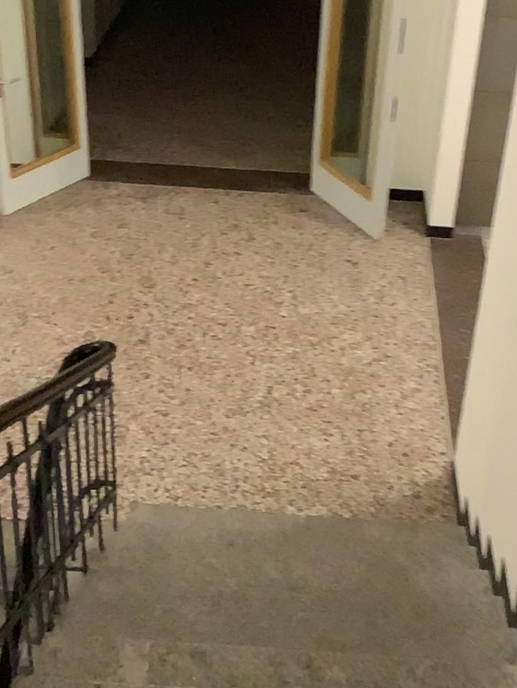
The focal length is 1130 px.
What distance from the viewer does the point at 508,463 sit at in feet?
13.6

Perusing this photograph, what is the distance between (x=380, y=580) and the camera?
14.2ft

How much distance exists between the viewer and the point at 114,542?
462 centimetres

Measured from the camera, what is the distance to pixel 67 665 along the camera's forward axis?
11.4 ft

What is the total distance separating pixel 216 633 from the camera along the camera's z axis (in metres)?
3.75

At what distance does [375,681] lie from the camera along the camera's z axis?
11.2 feet
